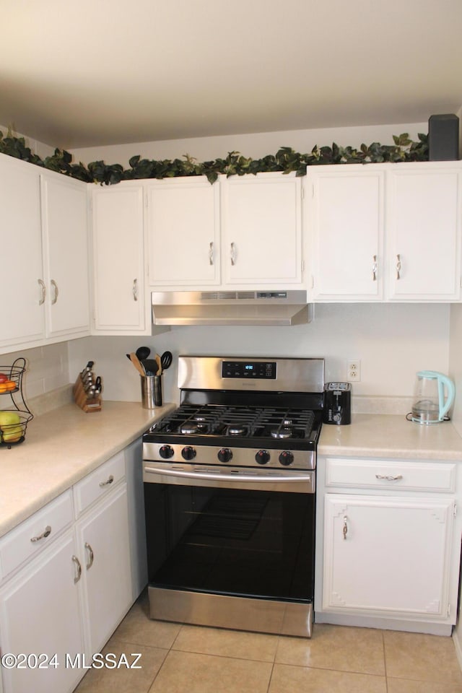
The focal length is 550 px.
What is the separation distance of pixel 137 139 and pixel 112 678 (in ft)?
8.94

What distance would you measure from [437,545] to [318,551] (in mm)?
536

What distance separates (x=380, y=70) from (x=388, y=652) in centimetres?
250

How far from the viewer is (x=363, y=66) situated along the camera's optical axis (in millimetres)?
2193

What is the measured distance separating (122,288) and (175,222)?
1.51ft

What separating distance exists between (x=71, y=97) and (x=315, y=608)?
2.64 metres

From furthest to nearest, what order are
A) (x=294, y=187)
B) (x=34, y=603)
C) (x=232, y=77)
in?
1. (x=294, y=187)
2. (x=232, y=77)
3. (x=34, y=603)

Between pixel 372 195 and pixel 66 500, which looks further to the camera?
pixel 372 195

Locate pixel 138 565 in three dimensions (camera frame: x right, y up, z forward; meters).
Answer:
(-0.47, -1.10, 2.79)

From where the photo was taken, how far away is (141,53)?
2.06m

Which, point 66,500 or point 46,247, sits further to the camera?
point 46,247

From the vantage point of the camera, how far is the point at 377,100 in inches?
102

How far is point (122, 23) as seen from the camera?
5.99 ft

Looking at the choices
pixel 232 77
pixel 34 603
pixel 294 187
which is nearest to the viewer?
pixel 34 603

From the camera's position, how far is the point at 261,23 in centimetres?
184

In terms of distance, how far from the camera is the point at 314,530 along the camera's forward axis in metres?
2.54

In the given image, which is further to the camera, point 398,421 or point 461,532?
point 398,421

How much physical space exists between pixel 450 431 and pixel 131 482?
5.23ft

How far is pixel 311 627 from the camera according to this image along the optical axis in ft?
8.45

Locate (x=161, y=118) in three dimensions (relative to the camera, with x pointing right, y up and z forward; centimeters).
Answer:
(-35, 116, 280)

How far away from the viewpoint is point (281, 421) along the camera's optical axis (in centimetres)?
282

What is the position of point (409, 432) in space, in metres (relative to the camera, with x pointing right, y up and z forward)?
(0.88, -0.43, 2.73)

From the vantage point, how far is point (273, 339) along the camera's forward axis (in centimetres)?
319
